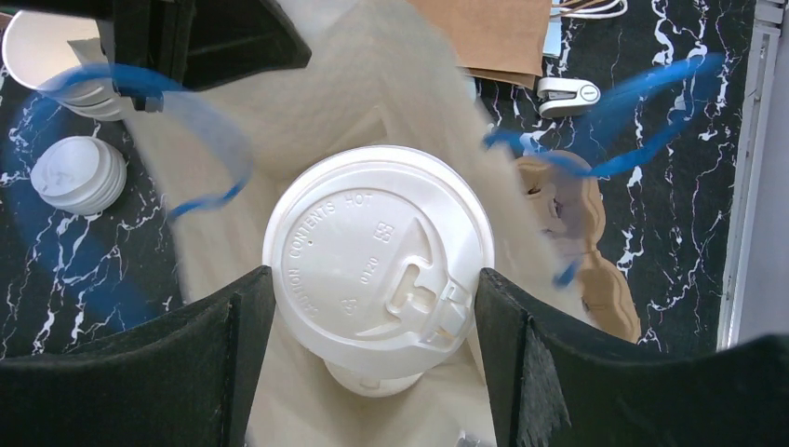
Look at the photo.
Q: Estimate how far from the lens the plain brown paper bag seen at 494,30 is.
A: 17.3 inches
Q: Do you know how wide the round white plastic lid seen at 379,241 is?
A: 3.0 inches
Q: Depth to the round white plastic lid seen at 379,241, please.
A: 5.6 inches
